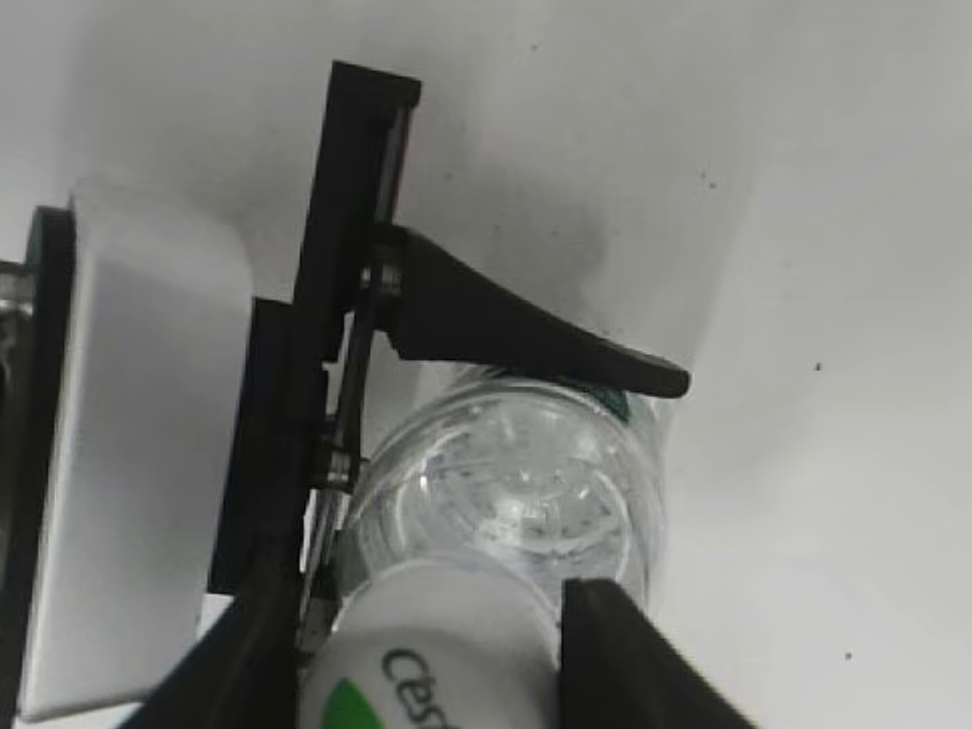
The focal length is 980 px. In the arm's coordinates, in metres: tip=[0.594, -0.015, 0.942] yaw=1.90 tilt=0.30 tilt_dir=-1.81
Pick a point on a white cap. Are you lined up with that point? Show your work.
White cap: at (429, 689)
Where the gripper would land: (432, 652)
Offset right in the image ≈ 0.002 m
Offset up in the image ≈ 0.003 m
Image right, in the arm's axes = (cos(yaw), sin(yaw)) = (cos(1.90), sin(1.90)) = (-0.323, 0.946)
Image up, in the arm's axes = (-sin(yaw), cos(yaw)) = (-0.946, -0.323)
Move = offset right * image right + offset up * image up = 0.002 * (-0.323, 0.946) + 0.003 * (-0.946, -0.323) = (-0.003, 0.001) m
Target = tip + move = (0.594, -0.015) + (-0.003, 0.001) = (0.591, -0.014) m
Length of the move = sqrt((-0.003)^2 + 0.001^2) = 0.003 m
Lined up (within 0.02 m)? 0.003 < 0.02, so yes
